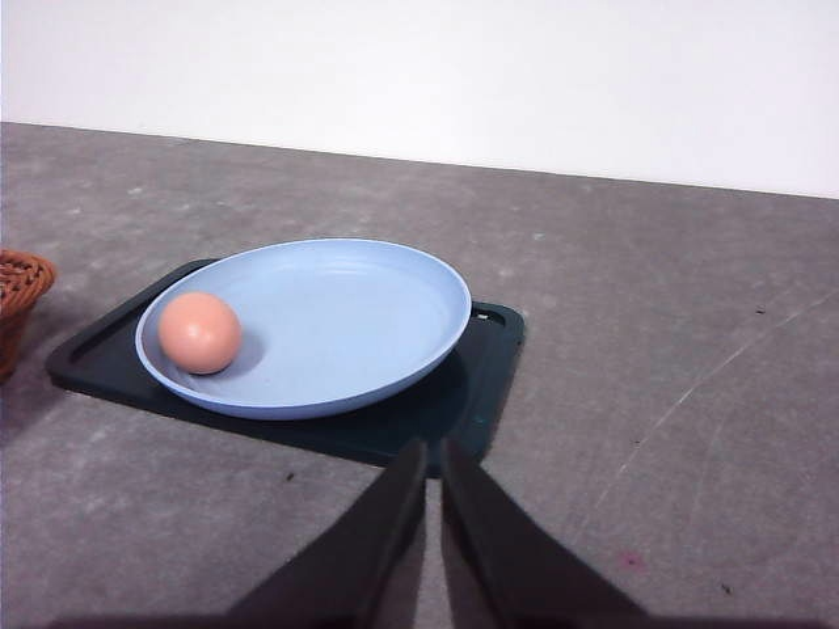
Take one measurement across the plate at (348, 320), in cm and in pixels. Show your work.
Actual span ≈ 18.8 cm
Opposite edges: (137, 350), (470, 309)
Span in pixels = √((470 − 137)² + (350 − 309)²) = 336 px
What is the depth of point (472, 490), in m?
0.098
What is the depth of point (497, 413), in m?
0.330
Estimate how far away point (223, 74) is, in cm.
74.4
